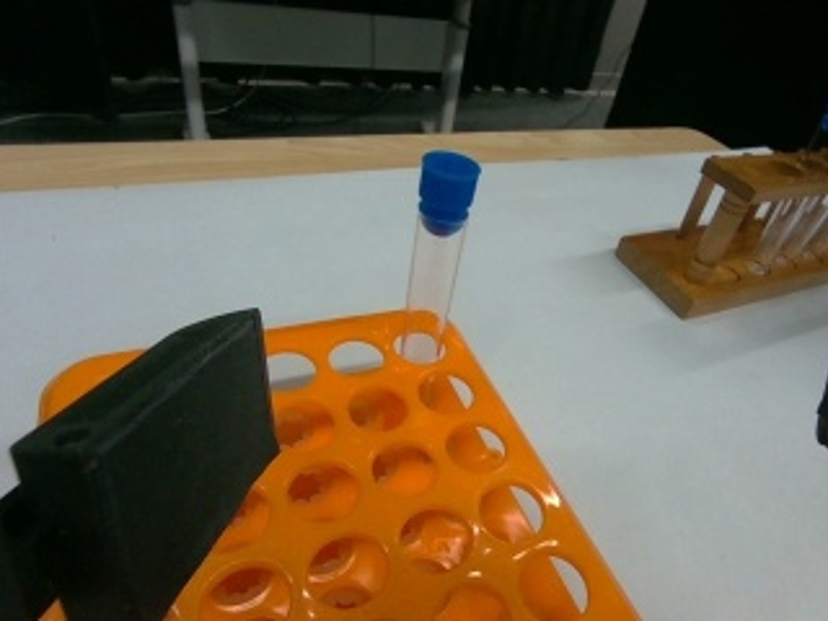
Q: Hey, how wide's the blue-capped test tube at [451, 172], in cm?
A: Approx. 1.4 centimetres
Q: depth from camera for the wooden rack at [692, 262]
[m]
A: Approx. 0.329 metres
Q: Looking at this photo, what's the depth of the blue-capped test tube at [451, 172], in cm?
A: Approx. 15.4 centimetres
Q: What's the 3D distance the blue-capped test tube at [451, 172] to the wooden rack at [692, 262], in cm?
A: Approx. 21.7 centimetres
